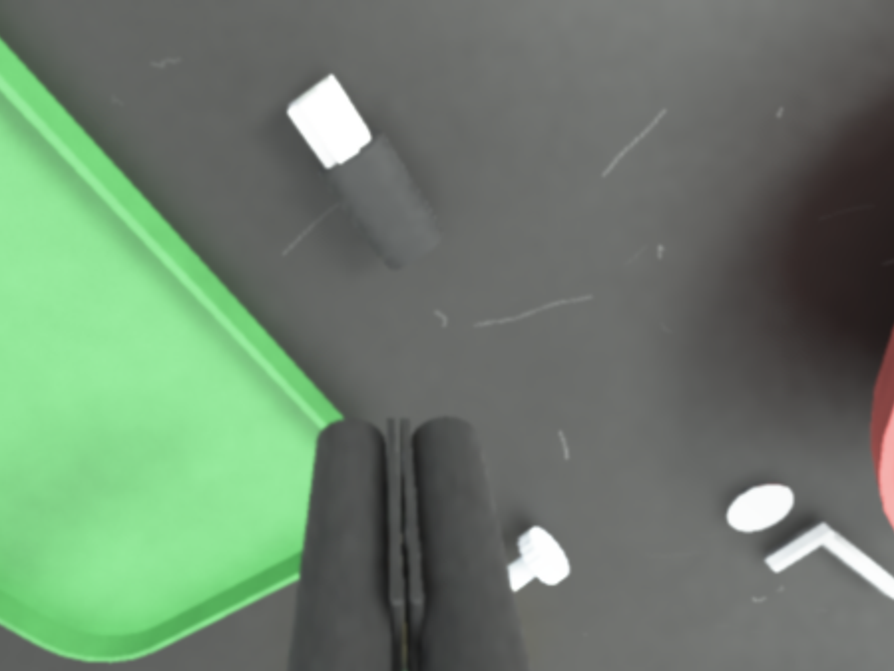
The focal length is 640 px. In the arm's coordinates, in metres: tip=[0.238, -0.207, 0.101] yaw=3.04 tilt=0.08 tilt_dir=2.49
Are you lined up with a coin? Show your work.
Coin: pixel (759, 506)
Going straight down, the gripper lands at: (367, 255)
Offset right in the image ≈ 0.142 m
Offset up in the image ≈ -0.106 m
Image right, in the arm's axes = (cos(yaw), sin(yaw)) = (cos(3.04), sin(3.04)) = (-0.995, 0.101)
Image up, in the arm's axes = (-sin(yaw), cos(yaw)) = (-0.101, -0.995)
Move = offset right × image right + offset up × image up = 0.142 × (-0.995, 0.101) + (-0.106) × (-0.101, -0.995) = (-0.131, 0.120) m
Goal = tip + move = (0.238, -0.207) + (-0.131, 0.120) = (0.107, -0.087) m
Distance to move = √((-0.131)² + 0.120²) = 0.178 m
Lined up (within 0.02 m)? 0.178 ≥ 0.02, so no
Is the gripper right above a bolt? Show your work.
Bolt: pixel (538, 560)
Going straight down, the gripper lands at: (367, 255)
Offset right in the image ≈ 0.055 m
Offset up in the image ≈ -0.110 m
Image right, in the arm's axes = (cos(yaw), sin(yaw)) = (cos(3.04), sin(3.04)) = (-0.995, 0.101)
Image up, in the arm's axes = (-sin(yaw), cos(yaw)) = (-0.101, -0.995)
Move = offset right × image right + offset up × image up = 0.055 × (-0.995, 0.101) + (-0.110) × (-0.101, -0.995) = (-0.044, 0.115) m
Goal = tip + move = (0.238, -0.207) + (-0.044, 0.115) = (0.194, -0.092) m
Distance to move = √((-0.044)² + 0.115²) = 0.123 m
Lined up (within 0.02 m)? 0.123 ≥ 0.02, so no
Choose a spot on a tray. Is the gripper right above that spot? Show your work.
Tray: pixel (0, 343)
Going straight down, the gripper lands at: (367, 255)
Offset right in the image ≈ -0.100 m
Offset up in the image ≈ -0.019 m
Image right, in the arm's axes = (cos(yaw), sin(yaw)) = (cos(3.04), sin(3.04)) = (-0.995, 0.101)
Image up, in the arm's axes = (-sin(yaw), cos(yaw)) = (-0.101, -0.995)
Move = offset right × image right + offset up × image up = -0.100 × (-0.995, 0.101) + (-0.019) × (-0.101, -0.995) = (0.101, 0.009) m
Goal = tip + move = (0.238, -0.207) + (0.101, 0.009) = (0.339, -0.198) m
Distance to move = √(0.101² + 0.009²) = 0.101 m
Lined up (within 0.02 m)? 0.101 ≥ 0.02, so no
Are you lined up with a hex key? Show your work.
Hex key: pixel (837, 548)
Going straight down, the gripper lands at: (367, 255)
Offset right in the image ≈ 0.178 m
Offset up in the image ≈ -0.129 m
Image right, in the arm's axes = (cos(yaw), sin(yaw)) = (cos(3.04), sin(3.04)) = (-0.995, 0.101)
Image up, in the arm's axes = (-sin(yaw), cos(yaw)) = (-0.101, -0.995)
Move = offset right × image right + offset up × image up = 0.178 × (-0.995, 0.101) + (-0.129) × (-0.101, -0.995) = (-0.164, 0.146) m
Goal = tip + move = (0.238, -0.207) + (-0.164, 0.146) = (0.074, -0.061) m
Distance to move = √((-0.164)² + 0.146²) = 0.220 m
Lined up (within 0.02 m)? 0.220 ≥ 0.02, so no
